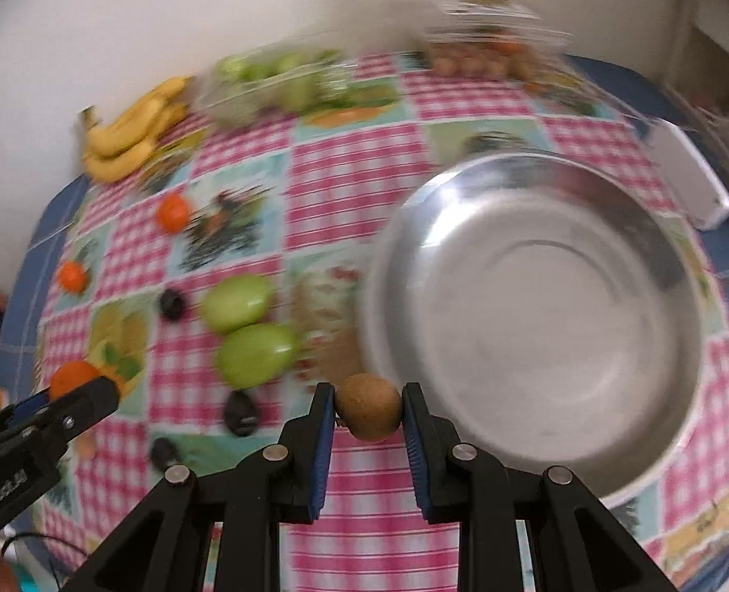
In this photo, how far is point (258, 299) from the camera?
0.192 metres

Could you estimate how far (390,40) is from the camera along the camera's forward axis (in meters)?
0.340

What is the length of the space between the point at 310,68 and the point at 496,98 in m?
0.193

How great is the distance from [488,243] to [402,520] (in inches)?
7.25

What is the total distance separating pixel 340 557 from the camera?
0.461 ft

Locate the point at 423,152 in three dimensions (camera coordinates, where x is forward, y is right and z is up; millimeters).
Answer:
(253, 50, 123)

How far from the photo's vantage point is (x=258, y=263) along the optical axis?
23.5 cm

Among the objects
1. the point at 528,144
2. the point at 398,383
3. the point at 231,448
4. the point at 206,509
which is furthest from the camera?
the point at 528,144

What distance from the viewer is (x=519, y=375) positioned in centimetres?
17.0

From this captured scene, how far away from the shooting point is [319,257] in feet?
0.745

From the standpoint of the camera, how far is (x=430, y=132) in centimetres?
26.1

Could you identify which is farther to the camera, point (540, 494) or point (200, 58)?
point (200, 58)

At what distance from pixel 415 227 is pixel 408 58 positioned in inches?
12.19

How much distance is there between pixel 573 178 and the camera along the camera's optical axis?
0.192m

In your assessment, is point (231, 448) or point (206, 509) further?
point (231, 448)

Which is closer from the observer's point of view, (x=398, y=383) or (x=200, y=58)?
(x=398, y=383)

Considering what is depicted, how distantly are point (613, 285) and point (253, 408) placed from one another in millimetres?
252

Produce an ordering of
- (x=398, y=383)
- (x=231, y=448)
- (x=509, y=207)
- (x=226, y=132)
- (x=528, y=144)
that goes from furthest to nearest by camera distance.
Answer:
(x=226, y=132), (x=528, y=144), (x=509, y=207), (x=231, y=448), (x=398, y=383)

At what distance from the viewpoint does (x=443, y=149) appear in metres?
0.251

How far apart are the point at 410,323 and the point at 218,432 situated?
14.6cm

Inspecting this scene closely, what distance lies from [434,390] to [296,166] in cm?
22.4

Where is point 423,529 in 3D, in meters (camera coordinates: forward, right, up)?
(0.142, 0.033, -0.129)

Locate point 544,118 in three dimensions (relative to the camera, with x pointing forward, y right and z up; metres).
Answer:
(0.250, 0.180, 0.181)
